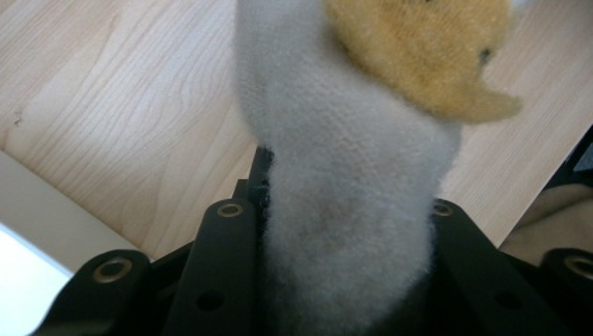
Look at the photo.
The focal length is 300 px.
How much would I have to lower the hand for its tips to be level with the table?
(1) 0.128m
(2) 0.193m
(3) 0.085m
1
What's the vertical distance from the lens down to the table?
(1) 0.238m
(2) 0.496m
1
